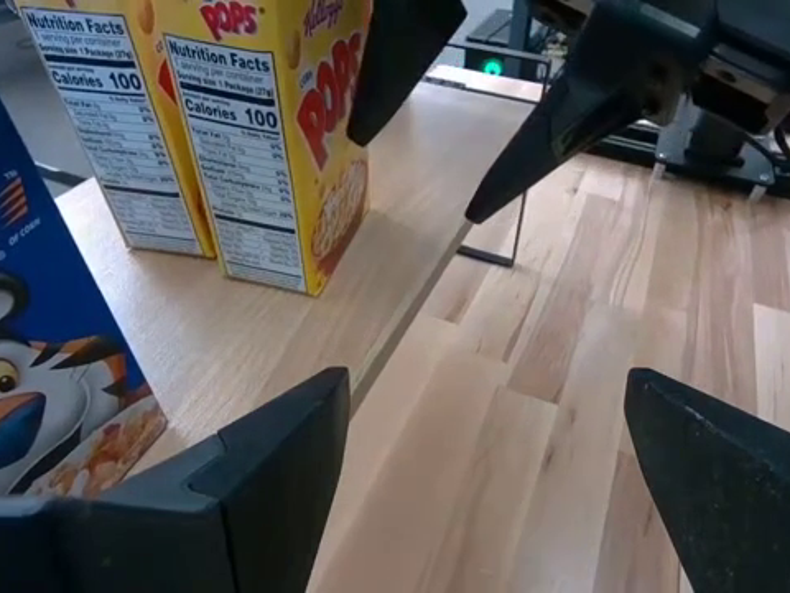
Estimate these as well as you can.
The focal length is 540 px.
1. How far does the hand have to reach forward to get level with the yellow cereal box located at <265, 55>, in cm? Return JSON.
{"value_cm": 7.5}
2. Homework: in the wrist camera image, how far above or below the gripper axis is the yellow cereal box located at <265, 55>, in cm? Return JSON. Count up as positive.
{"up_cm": 7.0}
